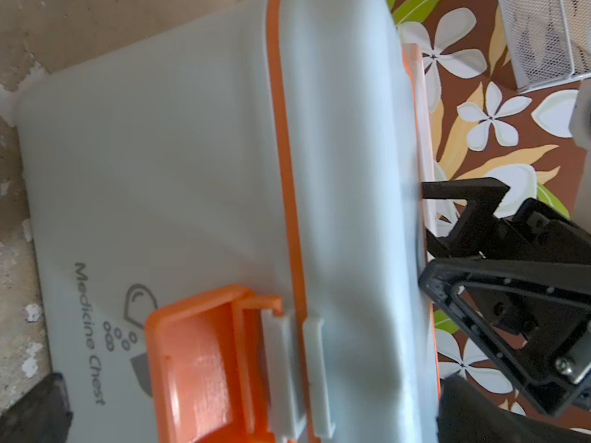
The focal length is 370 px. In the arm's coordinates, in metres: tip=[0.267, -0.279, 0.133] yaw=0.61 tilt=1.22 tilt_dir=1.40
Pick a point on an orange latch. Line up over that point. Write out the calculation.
Orange latch: at (209, 375)
Where the gripper would land: (200, 390)
Offset right in the picture ≈ 0.002 m
Offset up in the picture ≈ 0.003 m
Picture right, in the arm's axes = (cos(yaw), sin(yaw)) = (cos(0.61), sin(0.61)) = (0.820, 0.573)
Picture up, in the arm's axes = (-sin(yaw), cos(yaw)) = (-0.573, 0.820)
Move = offset right × picture right + offset up × picture up = 0.002 × (0.820, 0.573) + 0.003 × (-0.573, 0.820) = (0.000, 0.004) m
Target = tip + move = (0.267, -0.279) + (0.000, 0.004) = (0.267, -0.275) m
Distance to move = √(0.000² + 0.004²) = 0.004 m
Lined up before the move (within 0.02 m)? 0.004 < 0.02, so yes
